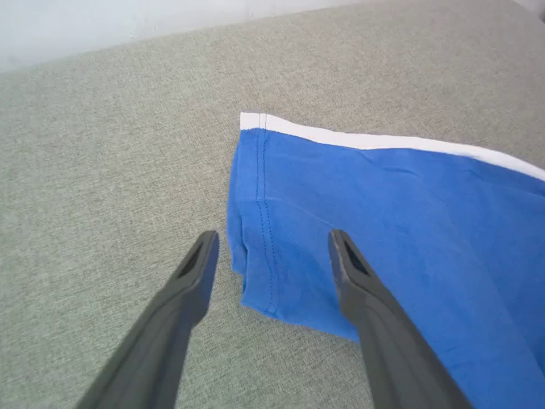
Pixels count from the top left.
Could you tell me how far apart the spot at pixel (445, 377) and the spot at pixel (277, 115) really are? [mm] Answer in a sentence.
The actual distance between the spot at pixel (445, 377) and the spot at pixel (277, 115) is close to 216 millimetres.
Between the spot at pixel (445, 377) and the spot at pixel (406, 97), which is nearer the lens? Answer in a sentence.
Of the spot at pixel (406, 97) and the spot at pixel (445, 377), nearest the camera position is the spot at pixel (445, 377).
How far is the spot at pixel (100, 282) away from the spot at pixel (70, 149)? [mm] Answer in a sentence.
In the real scene, the spot at pixel (100, 282) and the spot at pixel (70, 149) are separated by 105 millimetres, point to point.
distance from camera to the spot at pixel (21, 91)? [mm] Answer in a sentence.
From the lens, the spot at pixel (21, 91) is about 236 millimetres away.
